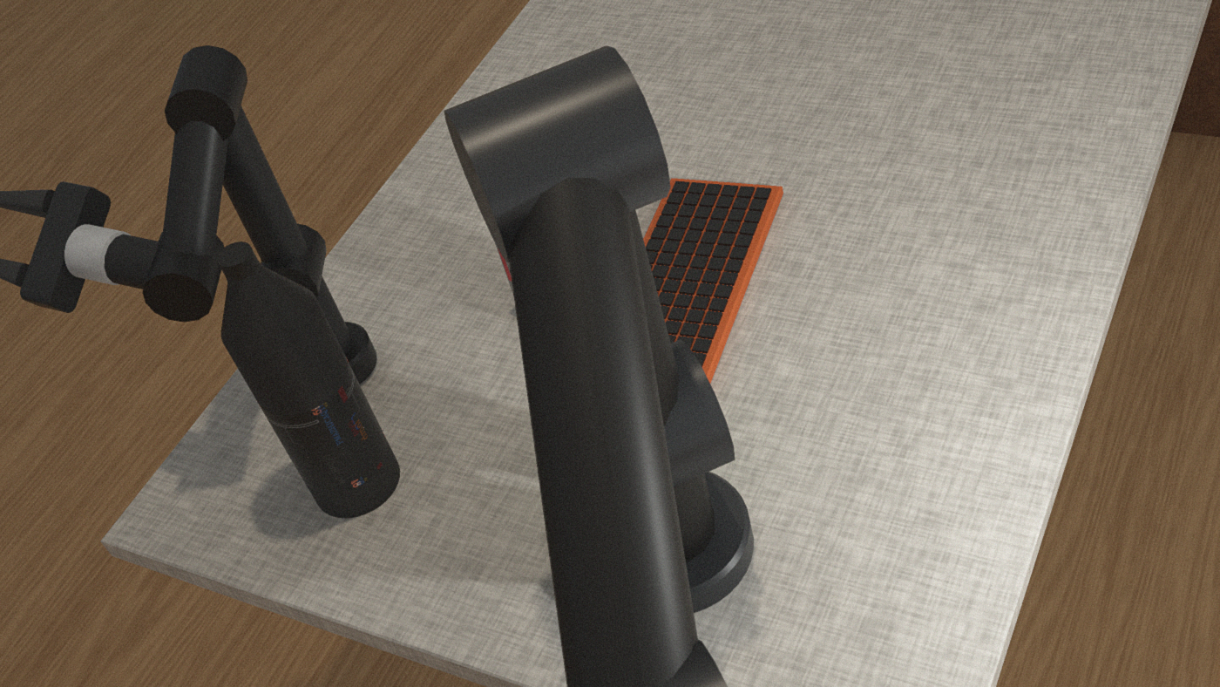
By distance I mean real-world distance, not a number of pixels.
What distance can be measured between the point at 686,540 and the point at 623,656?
363 mm

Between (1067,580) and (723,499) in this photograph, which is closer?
(723,499)

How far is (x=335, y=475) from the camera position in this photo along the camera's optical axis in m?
1.293

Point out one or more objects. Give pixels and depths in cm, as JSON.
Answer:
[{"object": "bottle", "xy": [305, 386], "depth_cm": 121.1}]

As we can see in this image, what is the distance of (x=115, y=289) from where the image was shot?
3016 millimetres

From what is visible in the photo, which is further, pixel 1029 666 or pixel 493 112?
pixel 1029 666

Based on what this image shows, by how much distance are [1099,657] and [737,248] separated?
94.1 centimetres

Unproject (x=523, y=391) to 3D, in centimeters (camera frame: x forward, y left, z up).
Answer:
(140.9, 8.8, -4.9)

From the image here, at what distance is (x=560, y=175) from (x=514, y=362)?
1.902 feet

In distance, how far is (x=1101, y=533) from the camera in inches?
83.43

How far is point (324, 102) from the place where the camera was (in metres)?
3.351

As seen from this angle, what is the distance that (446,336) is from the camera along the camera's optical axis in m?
1.486

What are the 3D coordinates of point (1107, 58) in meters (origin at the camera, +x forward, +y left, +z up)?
(1.581, -0.565, 0.324)

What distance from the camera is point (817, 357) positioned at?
136.1 cm

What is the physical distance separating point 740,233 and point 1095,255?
359 mm

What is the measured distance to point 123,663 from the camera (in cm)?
232.3

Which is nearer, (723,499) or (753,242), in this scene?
(723,499)

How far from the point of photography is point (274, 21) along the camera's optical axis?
3660 millimetres
